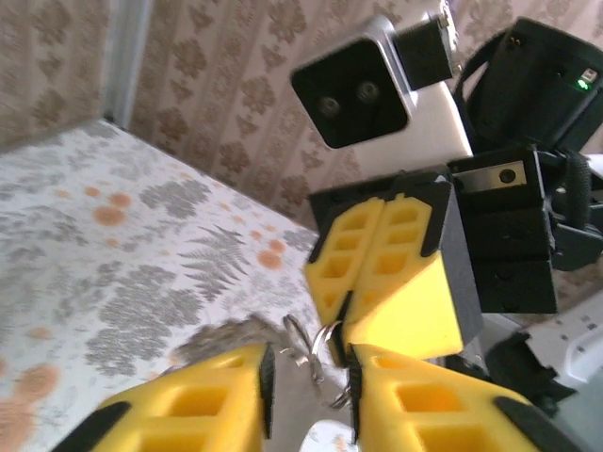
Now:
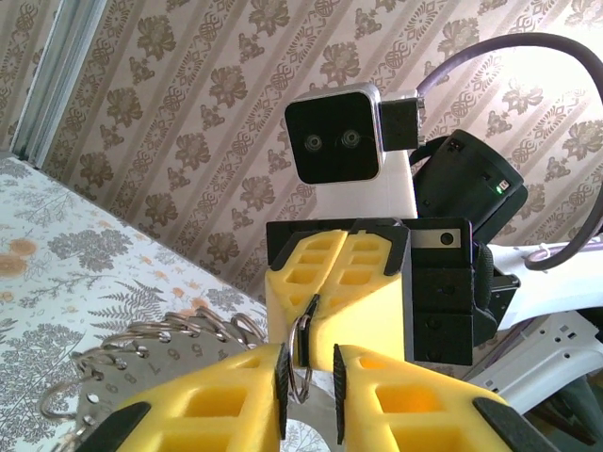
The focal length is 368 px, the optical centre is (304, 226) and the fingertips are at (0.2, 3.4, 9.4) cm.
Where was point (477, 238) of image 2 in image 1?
[564, 147]
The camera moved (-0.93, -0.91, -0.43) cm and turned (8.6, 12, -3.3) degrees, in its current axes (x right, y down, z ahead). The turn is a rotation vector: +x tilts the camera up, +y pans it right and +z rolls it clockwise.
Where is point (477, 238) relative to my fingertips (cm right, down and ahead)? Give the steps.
Same point in image 1: (564, 147)
Lens distortion: too large to triangulate
Depth by eye ≈ 25.6 cm
Right of the camera = (x − centre x) × depth / focal length = (477 − 304) × 25.6 / 368 = 12.0 cm
Down from the camera = (y − centre y) × depth / focal length = (238 − 226) × 25.6 / 368 = 0.8 cm
Offset = (right, down, depth) − fingertips = (12.0, 0.8, 25.6) − (0.2, 3.4, 9.4) = (11.8, -2.6, 16.2) cm
Is that point where the fingertips would close? no
